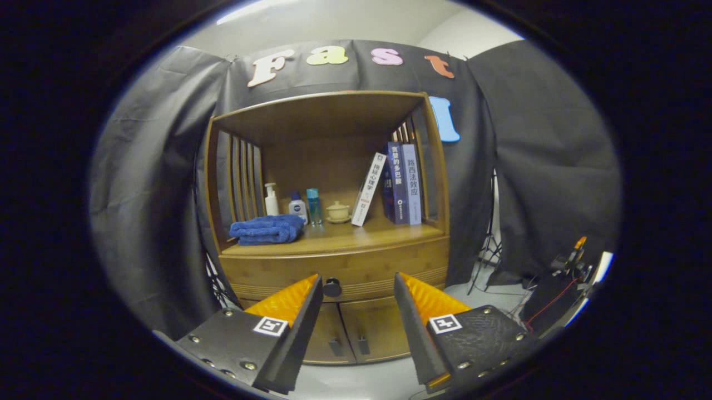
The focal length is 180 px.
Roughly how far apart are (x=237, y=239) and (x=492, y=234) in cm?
137.3

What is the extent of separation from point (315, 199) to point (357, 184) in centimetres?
18.6

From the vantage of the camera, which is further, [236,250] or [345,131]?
[345,131]

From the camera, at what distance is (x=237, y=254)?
34.1 centimetres

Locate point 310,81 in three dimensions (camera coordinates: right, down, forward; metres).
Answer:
(-0.253, -0.725, 0.673)

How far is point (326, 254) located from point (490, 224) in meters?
1.124

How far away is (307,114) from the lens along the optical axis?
422 mm

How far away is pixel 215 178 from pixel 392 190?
483 mm

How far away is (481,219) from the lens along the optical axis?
919mm

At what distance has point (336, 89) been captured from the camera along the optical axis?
0.693 m

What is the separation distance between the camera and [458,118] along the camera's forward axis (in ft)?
2.572

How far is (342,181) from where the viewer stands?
27.34 inches

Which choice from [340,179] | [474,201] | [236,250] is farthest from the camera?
[474,201]

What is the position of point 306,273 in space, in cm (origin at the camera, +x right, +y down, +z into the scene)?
(-11.2, 15.7, 34.4)

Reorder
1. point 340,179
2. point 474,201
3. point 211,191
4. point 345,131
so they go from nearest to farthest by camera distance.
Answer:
point 211,191
point 345,131
point 340,179
point 474,201

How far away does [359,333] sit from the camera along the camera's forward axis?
0.375 metres

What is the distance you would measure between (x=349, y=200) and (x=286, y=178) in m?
0.269

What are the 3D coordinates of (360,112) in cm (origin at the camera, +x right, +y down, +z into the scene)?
(-0.1, -30.9, 45.3)

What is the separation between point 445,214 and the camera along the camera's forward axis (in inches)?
14.81

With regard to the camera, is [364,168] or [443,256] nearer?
[443,256]

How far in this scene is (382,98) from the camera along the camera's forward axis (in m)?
0.374

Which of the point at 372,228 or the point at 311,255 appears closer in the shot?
the point at 311,255

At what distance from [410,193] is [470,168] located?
0.560 m
